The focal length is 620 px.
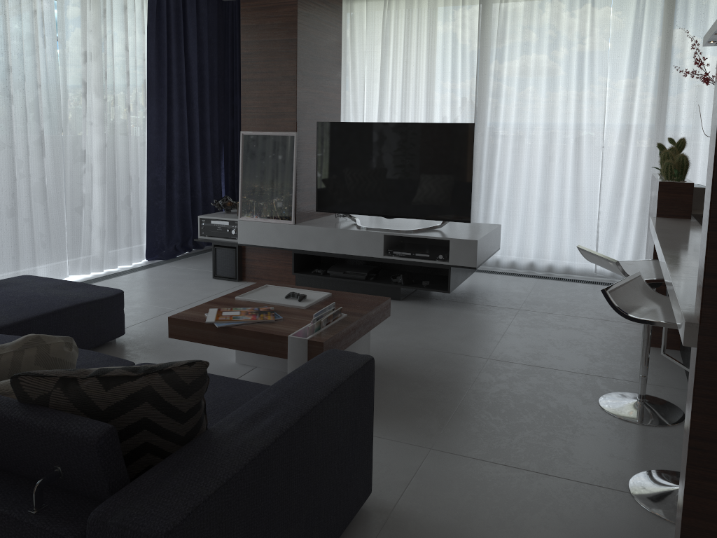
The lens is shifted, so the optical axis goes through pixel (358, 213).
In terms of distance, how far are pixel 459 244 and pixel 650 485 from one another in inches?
88.4

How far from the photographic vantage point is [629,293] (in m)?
2.12

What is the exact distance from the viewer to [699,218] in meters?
3.45

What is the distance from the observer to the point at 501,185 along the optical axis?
18.3 feet

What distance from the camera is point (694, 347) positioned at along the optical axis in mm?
1521

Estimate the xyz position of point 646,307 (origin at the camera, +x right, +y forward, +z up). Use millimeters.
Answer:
(967, 2076, -313)

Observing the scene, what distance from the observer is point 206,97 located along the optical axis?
6266 millimetres

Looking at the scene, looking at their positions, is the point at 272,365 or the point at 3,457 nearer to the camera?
the point at 3,457

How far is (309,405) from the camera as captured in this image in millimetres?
1571

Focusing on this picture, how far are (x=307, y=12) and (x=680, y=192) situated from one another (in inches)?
114

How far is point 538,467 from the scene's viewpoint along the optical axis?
2.25 m

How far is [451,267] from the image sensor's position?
4.29 m

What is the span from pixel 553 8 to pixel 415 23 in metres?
1.25

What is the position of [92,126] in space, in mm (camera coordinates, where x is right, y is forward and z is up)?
(-2152, 4995, 705)

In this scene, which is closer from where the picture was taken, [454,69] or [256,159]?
[256,159]

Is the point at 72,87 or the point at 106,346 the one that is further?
the point at 72,87

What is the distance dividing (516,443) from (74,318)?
2.24 m

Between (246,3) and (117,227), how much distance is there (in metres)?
2.19

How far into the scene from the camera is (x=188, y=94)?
6064 millimetres

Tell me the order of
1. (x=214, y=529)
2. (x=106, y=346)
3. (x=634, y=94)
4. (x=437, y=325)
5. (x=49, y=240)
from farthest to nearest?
(x=634, y=94)
(x=49, y=240)
(x=437, y=325)
(x=106, y=346)
(x=214, y=529)

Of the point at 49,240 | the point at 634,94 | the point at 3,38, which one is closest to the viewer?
the point at 3,38

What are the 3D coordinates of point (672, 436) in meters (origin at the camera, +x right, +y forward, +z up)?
(1.27, 2.51, -0.90)

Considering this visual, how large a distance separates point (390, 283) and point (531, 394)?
5.65ft
